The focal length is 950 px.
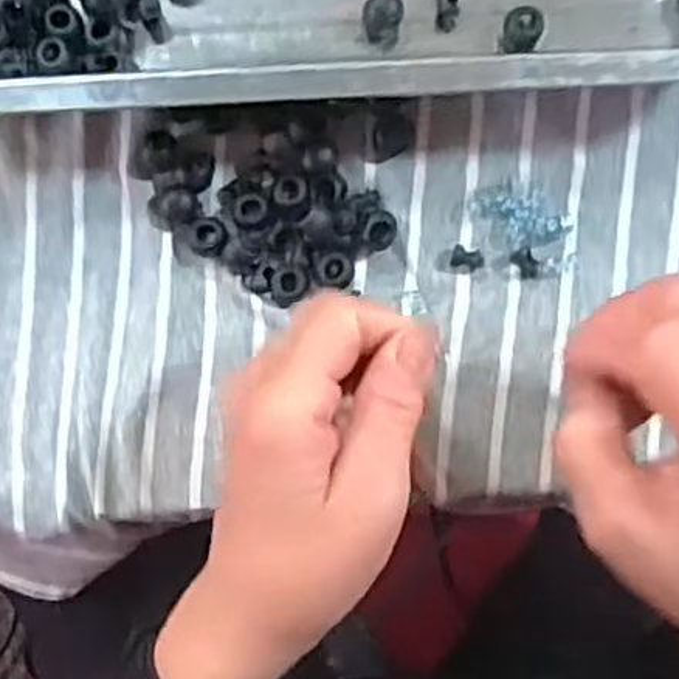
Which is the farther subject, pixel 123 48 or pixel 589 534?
pixel 123 48

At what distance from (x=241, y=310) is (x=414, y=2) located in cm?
13.5

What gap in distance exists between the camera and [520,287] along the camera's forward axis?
388mm

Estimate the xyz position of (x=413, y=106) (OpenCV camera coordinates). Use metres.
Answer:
(0.027, -0.089, 0.388)

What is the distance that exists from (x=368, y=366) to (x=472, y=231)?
0.317ft

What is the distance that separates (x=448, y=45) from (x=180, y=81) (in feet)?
0.358

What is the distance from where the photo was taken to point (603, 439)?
30.7 centimetres

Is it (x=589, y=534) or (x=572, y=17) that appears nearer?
(x=589, y=534)

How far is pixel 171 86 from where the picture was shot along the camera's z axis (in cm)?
34.6

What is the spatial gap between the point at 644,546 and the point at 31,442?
0.234 m

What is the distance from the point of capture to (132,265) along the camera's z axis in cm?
38.4

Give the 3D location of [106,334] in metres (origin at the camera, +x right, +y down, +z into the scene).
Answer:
(-0.095, -0.002, 0.382)

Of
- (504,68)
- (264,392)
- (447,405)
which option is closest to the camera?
(264,392)

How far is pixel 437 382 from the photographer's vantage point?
0.387m

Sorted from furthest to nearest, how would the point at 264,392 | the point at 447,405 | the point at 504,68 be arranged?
1. the point at 447,405
2. the point at 504,68
3. the point at 264,392

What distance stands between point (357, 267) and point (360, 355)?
75 millimetres

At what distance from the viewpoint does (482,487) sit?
1.260 feet

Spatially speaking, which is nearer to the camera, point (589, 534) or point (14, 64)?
point (589, 534)

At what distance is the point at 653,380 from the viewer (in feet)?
0.934

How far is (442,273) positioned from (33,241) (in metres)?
0.165

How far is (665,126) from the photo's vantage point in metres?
0.391

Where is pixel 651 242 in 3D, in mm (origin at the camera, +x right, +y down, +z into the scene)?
(119, -36, 390)

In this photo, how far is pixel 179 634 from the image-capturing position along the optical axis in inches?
12.77
